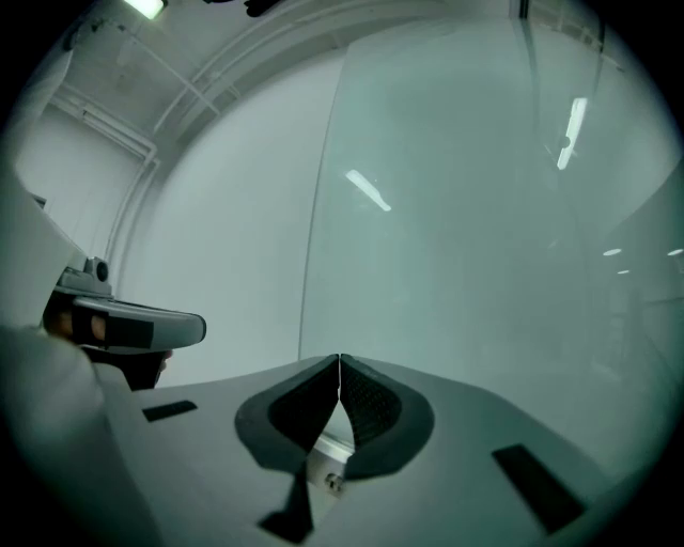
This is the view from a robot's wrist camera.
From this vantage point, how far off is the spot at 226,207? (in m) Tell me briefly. 0.392m from the camera.
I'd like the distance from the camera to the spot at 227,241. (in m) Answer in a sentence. That's 0.377m.
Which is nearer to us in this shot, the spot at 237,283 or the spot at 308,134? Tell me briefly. Going with the spot at 237,283.
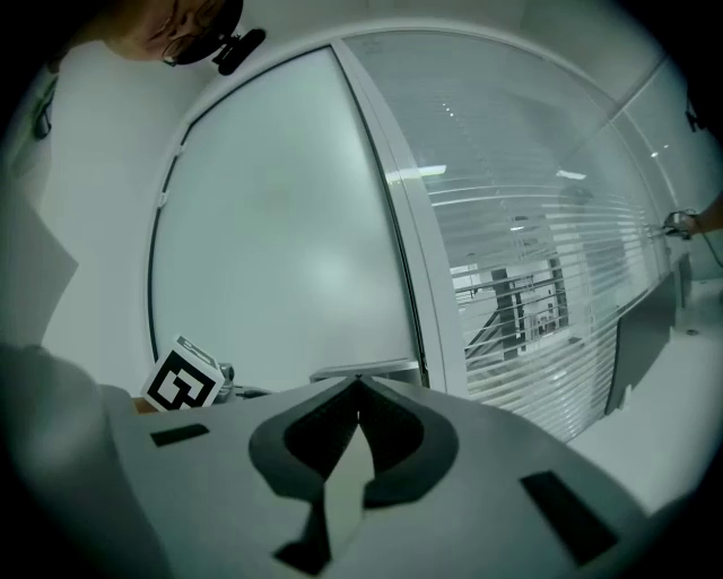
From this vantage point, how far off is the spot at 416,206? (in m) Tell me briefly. 0.229m from the camera.
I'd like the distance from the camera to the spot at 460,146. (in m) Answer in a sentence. That's 0.238m.
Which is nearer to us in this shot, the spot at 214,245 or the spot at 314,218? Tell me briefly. Going with the spot at 314,218.
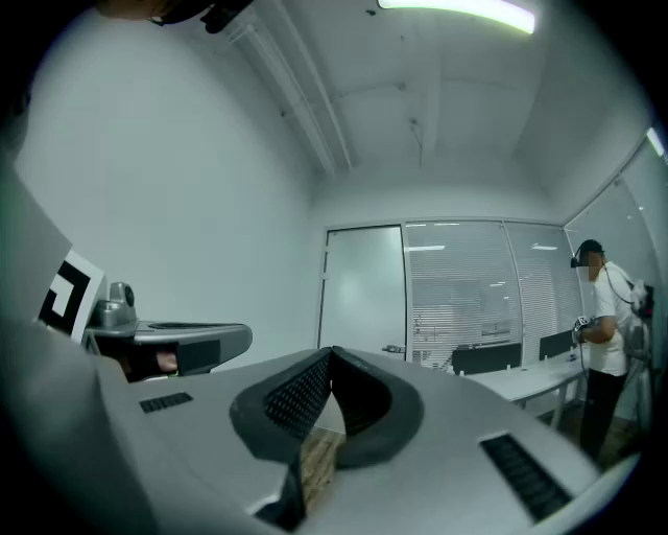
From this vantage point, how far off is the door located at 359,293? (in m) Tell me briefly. 1.657m from the camera.
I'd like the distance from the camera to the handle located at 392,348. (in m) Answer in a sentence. That's 1.398m.
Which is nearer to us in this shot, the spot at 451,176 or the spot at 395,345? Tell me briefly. Going with the spot at 395,345.
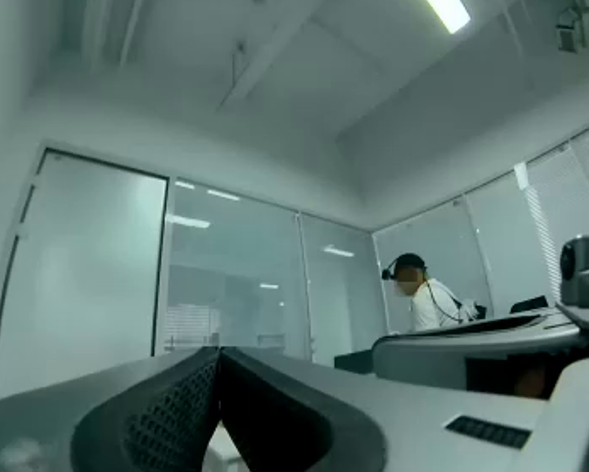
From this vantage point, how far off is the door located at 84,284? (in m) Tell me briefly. 1.126m from the camera.
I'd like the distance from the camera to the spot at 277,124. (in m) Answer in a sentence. That's 2.799m.
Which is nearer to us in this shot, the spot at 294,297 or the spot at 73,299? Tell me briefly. Going with the spot at 73,299.
